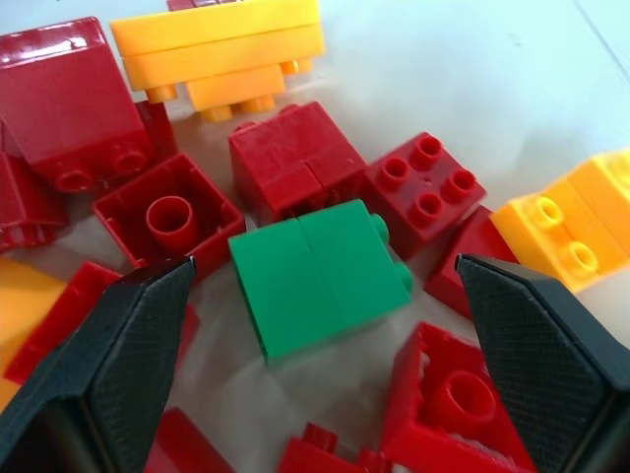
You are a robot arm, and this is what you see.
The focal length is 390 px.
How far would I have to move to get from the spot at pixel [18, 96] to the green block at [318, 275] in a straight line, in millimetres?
90 millimetres
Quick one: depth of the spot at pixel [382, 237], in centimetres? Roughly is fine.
11 centimetres
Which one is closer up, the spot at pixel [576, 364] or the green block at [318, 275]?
the spot at pixel [576, 364]
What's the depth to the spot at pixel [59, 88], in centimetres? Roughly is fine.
10 centimetres
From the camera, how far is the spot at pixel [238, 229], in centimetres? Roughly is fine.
12 centimetres
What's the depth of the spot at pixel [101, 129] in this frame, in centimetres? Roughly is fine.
10 centimetres
